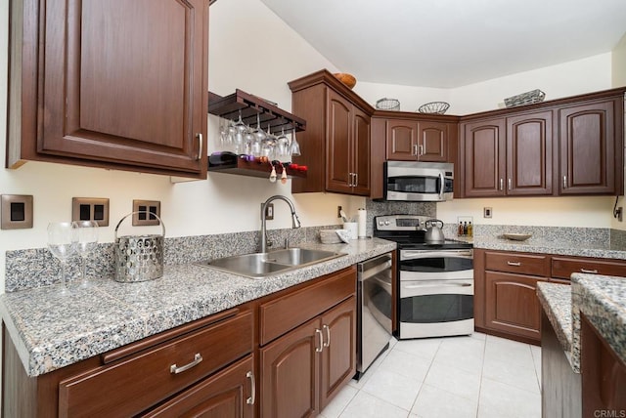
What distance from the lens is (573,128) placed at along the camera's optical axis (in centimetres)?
239

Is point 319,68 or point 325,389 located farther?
point 319,68

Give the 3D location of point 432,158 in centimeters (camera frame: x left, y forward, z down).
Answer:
(-123, 284, -52)

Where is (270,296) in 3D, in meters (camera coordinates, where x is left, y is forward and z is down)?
(0.17, 1.13, 0.36)

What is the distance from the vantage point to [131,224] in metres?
1.24

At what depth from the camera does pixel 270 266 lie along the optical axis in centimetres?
170

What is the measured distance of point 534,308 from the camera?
2.30m

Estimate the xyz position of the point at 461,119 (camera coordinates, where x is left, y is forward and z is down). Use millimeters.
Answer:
(-1538, 2863, -929)

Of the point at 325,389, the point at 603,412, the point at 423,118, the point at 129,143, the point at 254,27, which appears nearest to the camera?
the point at 603,412

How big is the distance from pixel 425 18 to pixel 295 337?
2.38 m

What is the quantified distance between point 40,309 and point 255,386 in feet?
2.43

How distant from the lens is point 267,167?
59.8 inches

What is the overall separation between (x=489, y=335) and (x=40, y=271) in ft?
10.2

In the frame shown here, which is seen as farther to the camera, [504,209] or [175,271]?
[504,209]

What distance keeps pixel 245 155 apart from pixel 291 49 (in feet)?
4.20

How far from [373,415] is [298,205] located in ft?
4.75

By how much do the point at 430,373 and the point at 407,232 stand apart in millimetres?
1431

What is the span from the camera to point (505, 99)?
2.81 meters

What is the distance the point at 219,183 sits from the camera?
1.63 m

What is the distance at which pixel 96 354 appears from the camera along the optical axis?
25.2 inches

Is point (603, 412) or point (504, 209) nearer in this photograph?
point (603, 412)

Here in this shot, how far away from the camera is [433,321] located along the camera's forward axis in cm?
244

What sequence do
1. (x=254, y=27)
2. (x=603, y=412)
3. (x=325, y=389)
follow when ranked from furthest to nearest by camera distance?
(x=254, y=27), (x=325, y=389), (x=603, y=412)
